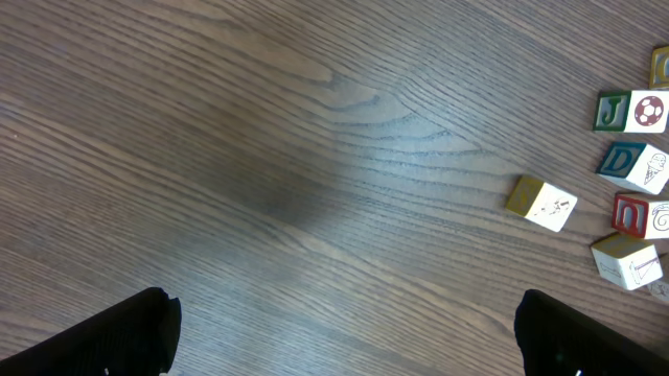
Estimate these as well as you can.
1. Can you see if the red-faced cube at pixel (640, 209) is left of the fingertips?
no
2. Estimate how much forward motion is left before the fingertips draw even with the animal cube at pixel (539, 202).
About 0.150 metres.
3. which way to nudge the arm for the animal cube at pixel (539, 202), left or right
Right!
4. How much reach is still needed along the approach axis to get level with the red-faced cube at pixel (640, 209)?
The red-faced cube at pixel (640, 209) is 0.160 metres ahead.
